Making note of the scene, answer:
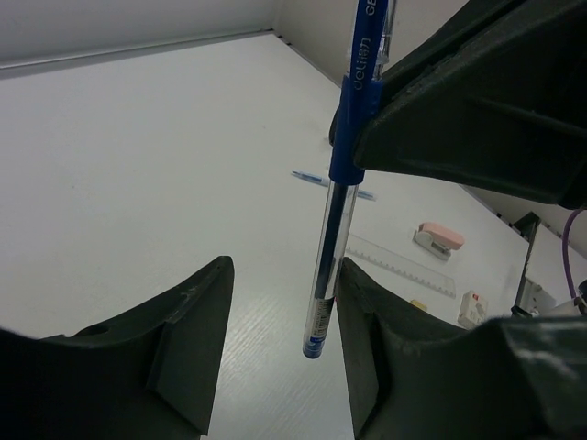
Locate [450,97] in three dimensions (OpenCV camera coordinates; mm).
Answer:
(42, -35, 97)

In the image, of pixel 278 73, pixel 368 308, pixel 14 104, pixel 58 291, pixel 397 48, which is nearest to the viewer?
pixel 368 308

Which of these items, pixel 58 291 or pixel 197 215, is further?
pixel 197 215

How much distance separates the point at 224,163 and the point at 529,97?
0.430m

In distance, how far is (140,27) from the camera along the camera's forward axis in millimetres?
612

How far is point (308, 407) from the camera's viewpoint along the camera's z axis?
1.118 ft

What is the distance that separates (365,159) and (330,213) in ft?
0.083

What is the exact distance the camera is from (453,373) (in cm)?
4.5

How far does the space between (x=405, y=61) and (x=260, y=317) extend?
12.52 inches

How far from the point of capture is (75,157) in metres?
0.409

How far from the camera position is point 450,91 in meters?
0.096

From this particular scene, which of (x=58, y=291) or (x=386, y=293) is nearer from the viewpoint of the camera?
(x=386, y=293)

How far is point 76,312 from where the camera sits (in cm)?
31.3

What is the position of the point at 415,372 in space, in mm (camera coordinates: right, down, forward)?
(17, 21, 50)

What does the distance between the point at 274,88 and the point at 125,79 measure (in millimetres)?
259

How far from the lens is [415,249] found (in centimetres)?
54.3

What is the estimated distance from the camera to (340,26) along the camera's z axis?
802 mm

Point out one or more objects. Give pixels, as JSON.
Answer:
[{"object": "clear ruler", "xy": [404, 268]}]
